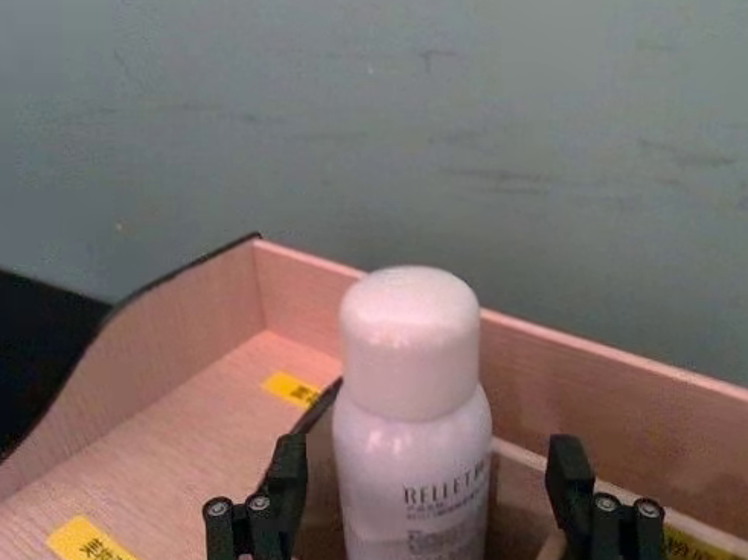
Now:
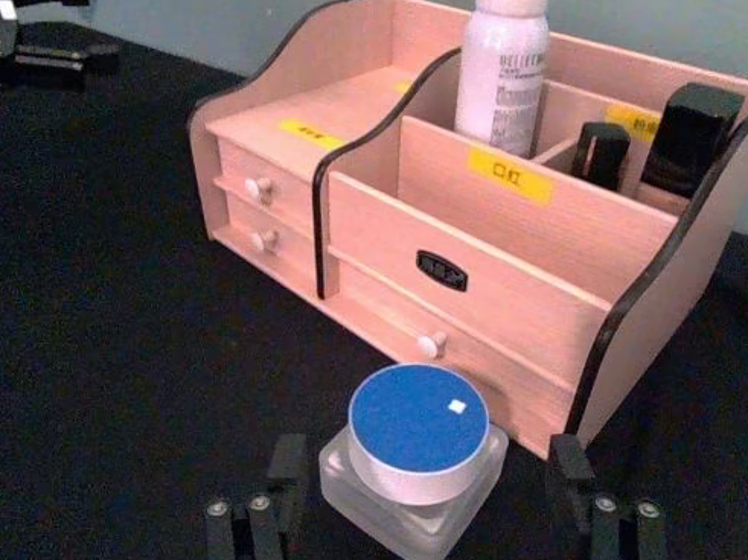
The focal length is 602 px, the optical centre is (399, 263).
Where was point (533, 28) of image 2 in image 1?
[456, 430]
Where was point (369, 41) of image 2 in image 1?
[222, 314]
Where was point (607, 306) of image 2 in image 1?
out of view
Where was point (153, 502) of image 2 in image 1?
out of view
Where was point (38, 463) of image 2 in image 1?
out of view
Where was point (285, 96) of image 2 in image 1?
[84, 445]
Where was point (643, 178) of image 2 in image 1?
out of view
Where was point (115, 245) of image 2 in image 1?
out of view
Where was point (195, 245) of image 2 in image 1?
out of view
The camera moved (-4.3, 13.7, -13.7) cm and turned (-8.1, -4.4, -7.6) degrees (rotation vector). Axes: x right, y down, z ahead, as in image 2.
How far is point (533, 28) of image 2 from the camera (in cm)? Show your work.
In image 1: (456, 430)
Lens distortion: small
Without the rotation = (456, 430) rotated by (8.1, 4.4, 7.6) degrees = (484, 351)
Parallax in y = 351 − 28 = 323 px
Pixels from centre = 351 − 263 = 88 px
Depth = (focal length × move down − pixels from centre × move ahead) / parallax = (602 × 13.7 − 88 × (-13.7)) / 323 = (8247.4 − (-1205.6)) / 323 = 9453 / 323 = 29.3 cm
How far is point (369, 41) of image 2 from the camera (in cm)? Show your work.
In image 1: (222, 314)
Lens distortion: small
Without the rotation = (222, 314) rotated by (8.1, 4.4, 7.6) degrees = (272, 208)
Parallax in y = 208 − 41 = 167 px
Pixels from centre = 208 − 263 = -55 px
Depth = (focal length × move down − pixels from centre × move ahead) / parallax = (602 × 13.7 − (-55) × (-13.7)) / 167 = (8247.4 − 753.5) / 167 = 7493.9 / 167 = 44.9 cm
